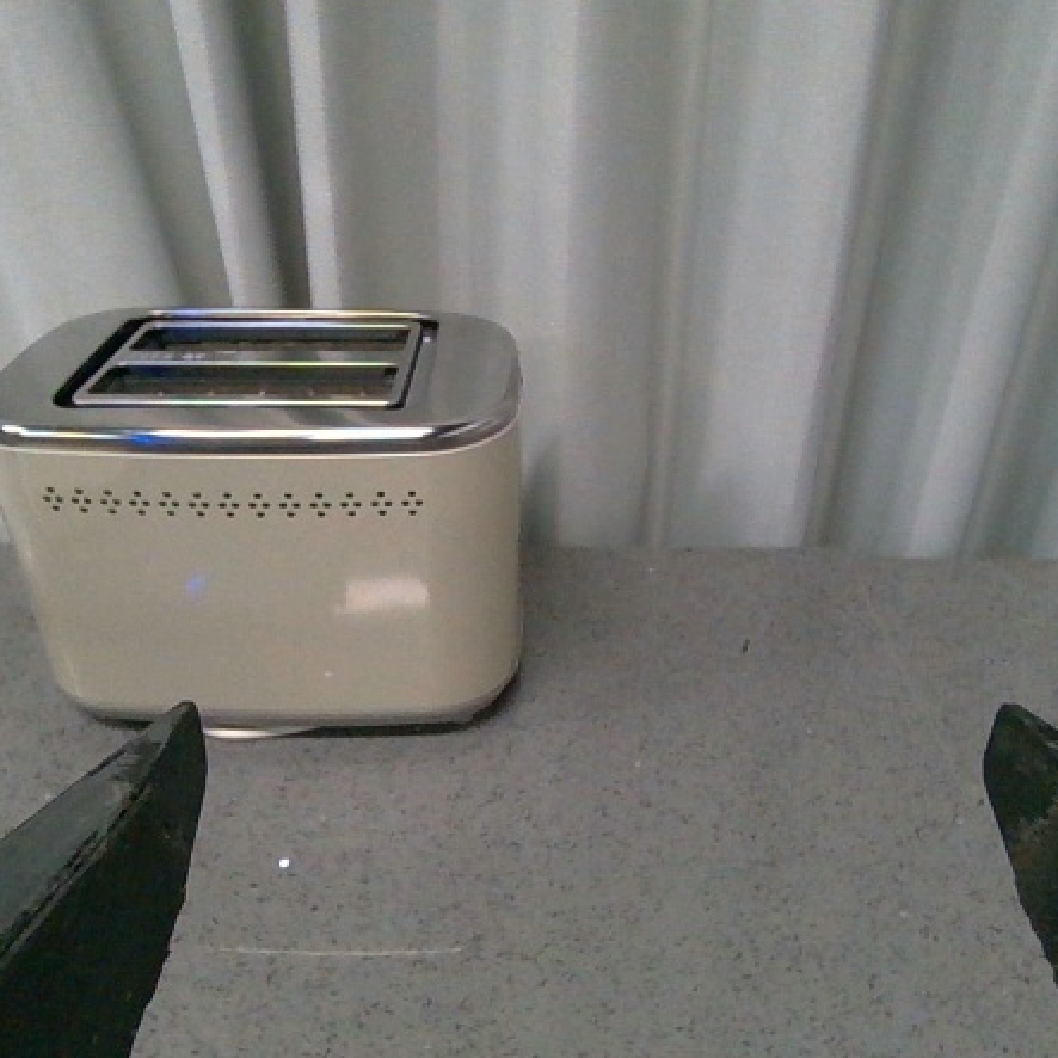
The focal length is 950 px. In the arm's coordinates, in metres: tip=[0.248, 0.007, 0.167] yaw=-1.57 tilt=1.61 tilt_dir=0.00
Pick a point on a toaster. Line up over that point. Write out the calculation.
Toaster: at (271, 526)
Going straight down, the gripper lands: below the picture
Error right in the picture ≈ -0.112 m
Error up in the picture ≈ 0.289 m
Picture right, in the arm's axes = (cos(yaw), sin(yaw)) = (cos(-1.57), sin(-1.57)) = (0.001, -1.000)
Picture up, in the arm's axes = (-sin(yaw), cos(yaw)) = (1.000, 0.001)
Move = error right × picture right + error up × picture up = -0.112 × (0.001, -1.000) + 0.289 × (1.000, 0.001) = (0.289, 0.112) m
Goal = tip + move = (0.248, 0.007) + (0.289, 0.112) = (0.537, 0.119) m
Distance to move = √(0.289² + 0.112²) = 0.310 m
Lined up already (within 0.02 m)? 0.310 ≥ 0.02, so no
